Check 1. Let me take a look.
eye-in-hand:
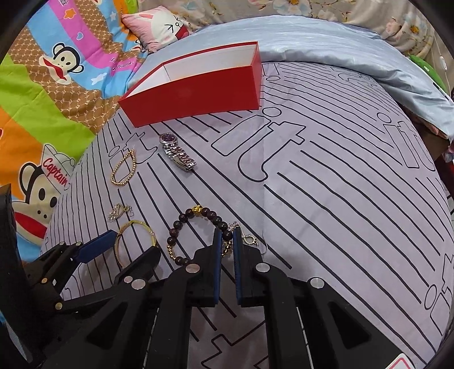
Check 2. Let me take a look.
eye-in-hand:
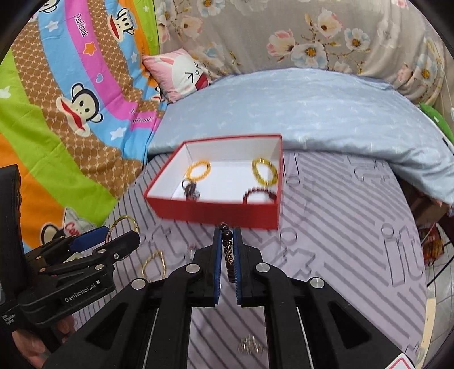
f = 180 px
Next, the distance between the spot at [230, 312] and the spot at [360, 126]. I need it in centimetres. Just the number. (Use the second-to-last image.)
24.7
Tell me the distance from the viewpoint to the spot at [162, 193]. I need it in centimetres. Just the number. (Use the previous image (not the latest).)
18.4
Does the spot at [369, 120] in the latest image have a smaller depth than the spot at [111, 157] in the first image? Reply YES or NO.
NO.
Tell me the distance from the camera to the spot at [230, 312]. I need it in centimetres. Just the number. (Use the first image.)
10.9
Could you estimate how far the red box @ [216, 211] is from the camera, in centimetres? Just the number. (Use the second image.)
25.7
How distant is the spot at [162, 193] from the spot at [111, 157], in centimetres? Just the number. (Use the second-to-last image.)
15.8
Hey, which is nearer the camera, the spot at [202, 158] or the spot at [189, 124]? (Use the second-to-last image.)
spot at [202, 158]
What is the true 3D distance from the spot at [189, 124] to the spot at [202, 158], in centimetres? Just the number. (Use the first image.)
7.7
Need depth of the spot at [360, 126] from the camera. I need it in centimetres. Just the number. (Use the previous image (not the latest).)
16.6
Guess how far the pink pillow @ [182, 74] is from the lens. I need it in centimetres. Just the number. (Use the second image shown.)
80.6
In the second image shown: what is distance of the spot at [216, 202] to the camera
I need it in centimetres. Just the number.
23.8
